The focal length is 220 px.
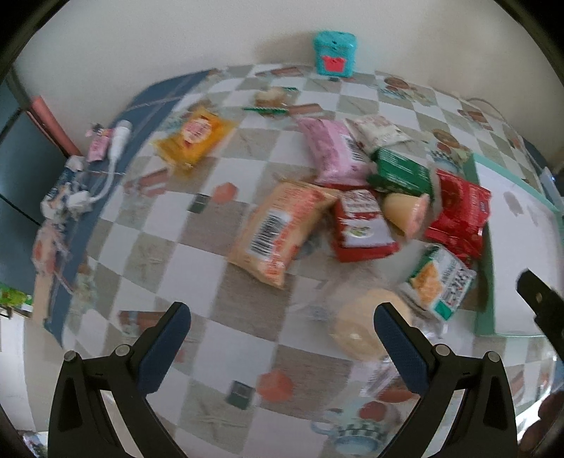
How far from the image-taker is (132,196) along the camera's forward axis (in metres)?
0.256

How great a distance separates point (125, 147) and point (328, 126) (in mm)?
379

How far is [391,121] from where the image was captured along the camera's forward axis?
0.254 metres

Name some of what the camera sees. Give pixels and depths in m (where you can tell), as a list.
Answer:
- pink pack (335, 152): 0.192 m
- orange pack (279, 229): 0.162 m
- wrapped bun (356, 331): 0.135 m
- teal tin (334, 53)
- green box (402, 173): 0.180 m
- yellow pack (197, 136): 0.229 m

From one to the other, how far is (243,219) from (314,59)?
0.418 meters

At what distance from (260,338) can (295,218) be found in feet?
0.337

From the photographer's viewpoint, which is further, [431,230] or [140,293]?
[140,293]

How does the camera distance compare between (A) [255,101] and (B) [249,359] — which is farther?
(A) [255,101]

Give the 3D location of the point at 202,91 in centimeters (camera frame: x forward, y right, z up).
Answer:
(35.2, -16.4, 31.7)

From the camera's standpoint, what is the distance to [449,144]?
0.229 meters

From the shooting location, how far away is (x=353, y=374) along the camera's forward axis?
0.148m

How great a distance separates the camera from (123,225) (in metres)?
0.237

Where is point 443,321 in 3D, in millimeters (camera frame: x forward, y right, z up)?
(128, 130, -63)

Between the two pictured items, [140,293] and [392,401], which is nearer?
[392,401]

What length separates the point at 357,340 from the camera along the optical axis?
5.26 inches

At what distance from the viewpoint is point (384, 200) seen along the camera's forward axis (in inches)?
7.78

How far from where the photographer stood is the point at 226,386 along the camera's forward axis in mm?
153

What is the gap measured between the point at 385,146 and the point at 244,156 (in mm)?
180
